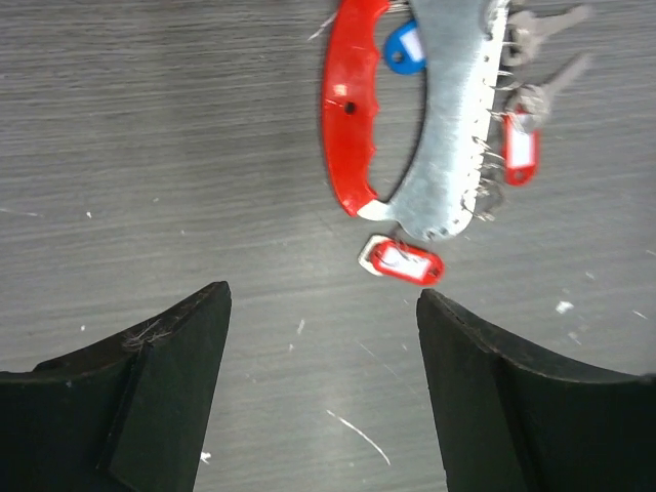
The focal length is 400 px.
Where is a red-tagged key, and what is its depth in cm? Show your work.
Location: (383, 256)
Edges: (397, 277), (408, 245)
Size in the image = sqrt((408 - 397)^2 + (277 - 245)^2) = 34 px
True size ≈ 2.1 cm
Depth = focal length * true size / size in the image = 400 * 2.1 / 34 = 24.7 cm
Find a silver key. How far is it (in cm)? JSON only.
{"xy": [529, 30], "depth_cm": 20.7}
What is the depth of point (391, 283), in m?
0.25
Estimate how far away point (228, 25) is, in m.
0.19
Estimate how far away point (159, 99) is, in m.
0.20
